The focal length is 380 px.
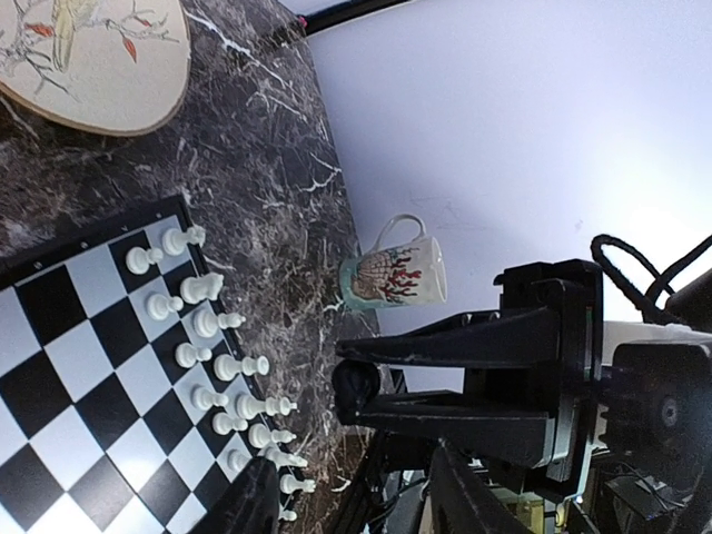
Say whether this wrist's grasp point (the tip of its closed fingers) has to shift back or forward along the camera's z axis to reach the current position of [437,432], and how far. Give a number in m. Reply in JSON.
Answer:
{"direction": "forward", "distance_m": 0.028}

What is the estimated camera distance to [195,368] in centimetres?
23.5

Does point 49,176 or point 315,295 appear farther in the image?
point 315,295

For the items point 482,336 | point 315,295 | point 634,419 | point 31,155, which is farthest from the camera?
point 315,295

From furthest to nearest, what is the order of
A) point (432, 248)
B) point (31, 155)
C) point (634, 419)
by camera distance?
point (432, 248), point (31, 155), point (634, 419)

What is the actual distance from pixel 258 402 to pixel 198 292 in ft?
0.31

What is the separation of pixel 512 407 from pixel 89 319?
20.2 centimetres

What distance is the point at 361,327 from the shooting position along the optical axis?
584 mm

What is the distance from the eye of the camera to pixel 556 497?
0.401 ft

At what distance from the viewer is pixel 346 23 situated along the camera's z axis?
654 millimetres

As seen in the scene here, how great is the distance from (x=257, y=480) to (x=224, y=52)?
41.0 cm

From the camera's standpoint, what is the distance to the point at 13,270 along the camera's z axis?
13.1 centimetres

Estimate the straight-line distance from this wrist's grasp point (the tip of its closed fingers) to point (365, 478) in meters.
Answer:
0.45

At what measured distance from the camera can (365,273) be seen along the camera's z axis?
52.3 cm

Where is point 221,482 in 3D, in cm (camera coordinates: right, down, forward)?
(-8.7, 14.9, 22.8)

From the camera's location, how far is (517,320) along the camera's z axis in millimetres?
126

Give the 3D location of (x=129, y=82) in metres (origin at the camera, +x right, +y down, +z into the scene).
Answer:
(-0.152, -0.130, 0.216)

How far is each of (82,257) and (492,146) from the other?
638 millimetres

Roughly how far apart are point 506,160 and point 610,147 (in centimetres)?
20.2

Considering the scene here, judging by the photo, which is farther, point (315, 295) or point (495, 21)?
point (495, 21)

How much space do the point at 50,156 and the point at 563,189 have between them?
0.70 m

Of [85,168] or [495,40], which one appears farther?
[495,40]

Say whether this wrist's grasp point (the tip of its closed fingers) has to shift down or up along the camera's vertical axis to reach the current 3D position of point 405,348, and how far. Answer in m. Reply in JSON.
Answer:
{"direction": "up", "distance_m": 0.027}

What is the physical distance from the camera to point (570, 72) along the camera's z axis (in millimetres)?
543

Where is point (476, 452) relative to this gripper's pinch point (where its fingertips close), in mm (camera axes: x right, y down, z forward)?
(44, 11, 28)

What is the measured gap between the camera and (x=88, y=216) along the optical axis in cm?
19.2

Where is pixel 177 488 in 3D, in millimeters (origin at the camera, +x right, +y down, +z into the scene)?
(-104, 135, 192)
